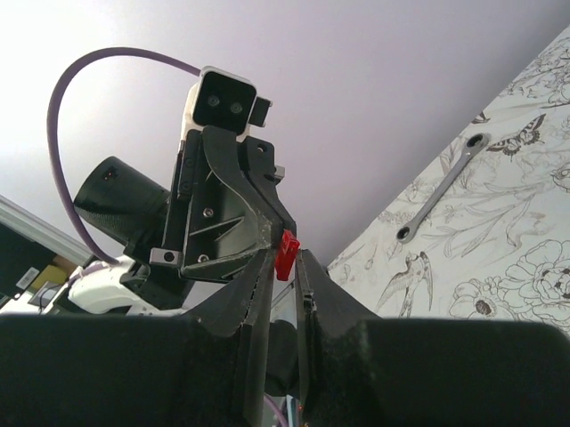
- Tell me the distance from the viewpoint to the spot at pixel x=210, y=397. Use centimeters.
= 5.4
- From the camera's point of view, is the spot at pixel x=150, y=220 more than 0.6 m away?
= No
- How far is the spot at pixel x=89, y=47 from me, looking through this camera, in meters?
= 0.597
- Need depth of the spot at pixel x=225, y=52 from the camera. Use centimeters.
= 60.9
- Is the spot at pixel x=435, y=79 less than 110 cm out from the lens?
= Yes
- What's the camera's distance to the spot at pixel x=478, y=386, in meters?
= 0.031
